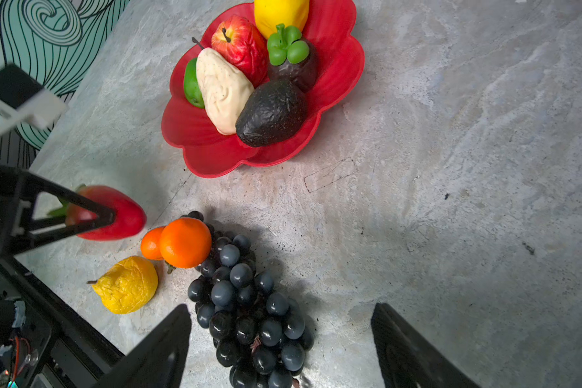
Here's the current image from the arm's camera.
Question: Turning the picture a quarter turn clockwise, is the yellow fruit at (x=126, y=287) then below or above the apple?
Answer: above

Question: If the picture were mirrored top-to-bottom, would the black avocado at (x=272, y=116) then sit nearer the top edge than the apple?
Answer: yes

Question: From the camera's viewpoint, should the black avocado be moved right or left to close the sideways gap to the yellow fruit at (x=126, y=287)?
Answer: left

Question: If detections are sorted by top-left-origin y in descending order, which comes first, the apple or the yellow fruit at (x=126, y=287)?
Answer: the yellow fruit

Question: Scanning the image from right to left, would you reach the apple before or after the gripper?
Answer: after

